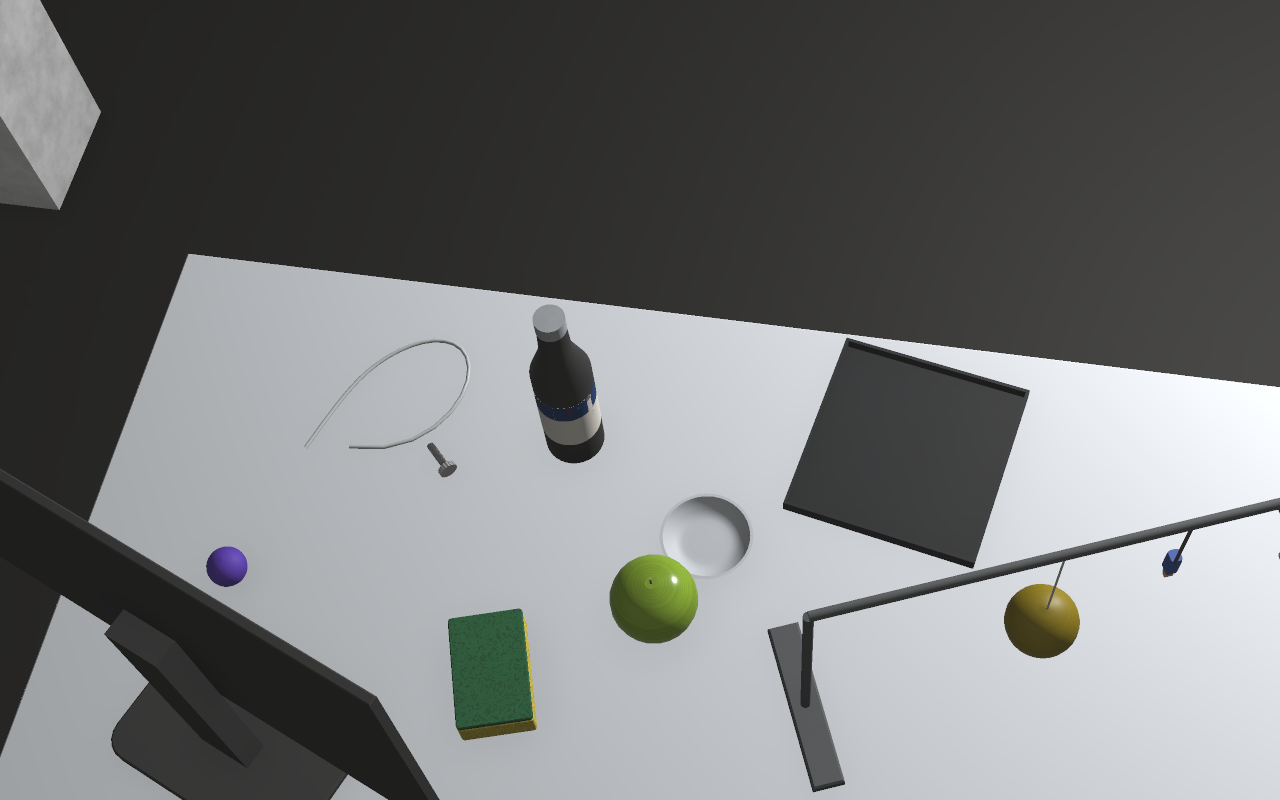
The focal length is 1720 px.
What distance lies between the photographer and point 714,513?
1.702m

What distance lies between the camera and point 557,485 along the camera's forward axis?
1737mm

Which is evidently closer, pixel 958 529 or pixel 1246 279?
pixel 958 529

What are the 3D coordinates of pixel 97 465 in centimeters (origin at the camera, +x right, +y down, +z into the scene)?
(-89.4, 10.8, 283.4)

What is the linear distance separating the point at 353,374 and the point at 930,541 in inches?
24.62

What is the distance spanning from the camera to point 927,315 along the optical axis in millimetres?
2859

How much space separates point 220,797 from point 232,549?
242mm

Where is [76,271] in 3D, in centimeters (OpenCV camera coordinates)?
(-99.3, -22.6, 302.9)

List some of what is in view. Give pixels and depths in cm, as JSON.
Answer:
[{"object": "bolt", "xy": [444, 464], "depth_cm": 173.7}, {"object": "tray", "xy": [907, 452], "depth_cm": 172.3}]

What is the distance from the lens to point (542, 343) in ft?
5.173

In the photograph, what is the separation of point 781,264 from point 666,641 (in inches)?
55.31

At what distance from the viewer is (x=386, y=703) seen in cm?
163.7

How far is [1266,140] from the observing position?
298.2 cm

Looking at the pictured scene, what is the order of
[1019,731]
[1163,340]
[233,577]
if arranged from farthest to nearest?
[1163,340] → [233,577] → [1019,731]

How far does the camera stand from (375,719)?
1158mm

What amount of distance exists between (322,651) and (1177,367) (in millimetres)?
1644

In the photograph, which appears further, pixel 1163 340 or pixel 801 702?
pixel 1163 340

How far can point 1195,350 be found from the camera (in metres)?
2.790
